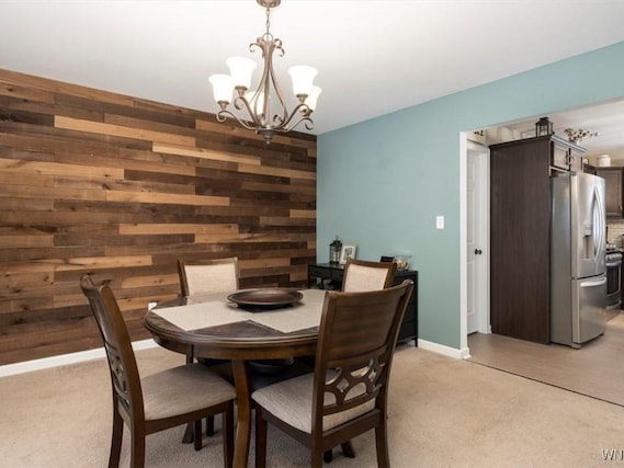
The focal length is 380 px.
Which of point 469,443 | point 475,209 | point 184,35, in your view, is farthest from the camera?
point 475,209

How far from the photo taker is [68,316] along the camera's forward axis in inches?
126

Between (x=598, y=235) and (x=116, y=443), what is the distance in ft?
14.8

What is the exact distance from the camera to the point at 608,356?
3357 millimetres

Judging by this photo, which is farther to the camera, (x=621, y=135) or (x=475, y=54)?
(x=621, y=135)

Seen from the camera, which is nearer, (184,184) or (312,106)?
(312,106)

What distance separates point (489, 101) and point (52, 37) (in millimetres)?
3241

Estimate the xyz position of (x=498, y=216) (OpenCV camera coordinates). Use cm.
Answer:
(205, -19, 411)

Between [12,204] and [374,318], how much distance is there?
3.04 meters

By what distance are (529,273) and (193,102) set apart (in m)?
3.78

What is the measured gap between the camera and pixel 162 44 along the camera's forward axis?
99.2 inches

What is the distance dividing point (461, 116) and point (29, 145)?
11.8 feet

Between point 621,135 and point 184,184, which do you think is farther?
point 621,135

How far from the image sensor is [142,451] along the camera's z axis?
57.8 inches

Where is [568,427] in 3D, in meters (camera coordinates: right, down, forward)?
(1.48, 1.12, 2.15)

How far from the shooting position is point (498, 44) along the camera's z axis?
2.48 meters

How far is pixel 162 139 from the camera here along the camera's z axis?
366 cm

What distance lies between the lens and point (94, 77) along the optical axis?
3060mm

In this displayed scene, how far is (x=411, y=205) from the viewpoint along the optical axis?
378cm

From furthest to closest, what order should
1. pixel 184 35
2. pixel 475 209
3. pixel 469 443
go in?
pixel 475 209
pixel 184 35
pixel 469 443

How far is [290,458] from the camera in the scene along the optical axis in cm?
188

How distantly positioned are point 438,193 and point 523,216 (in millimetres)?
1103

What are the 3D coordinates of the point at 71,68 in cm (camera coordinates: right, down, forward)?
(-184, -127, 291)
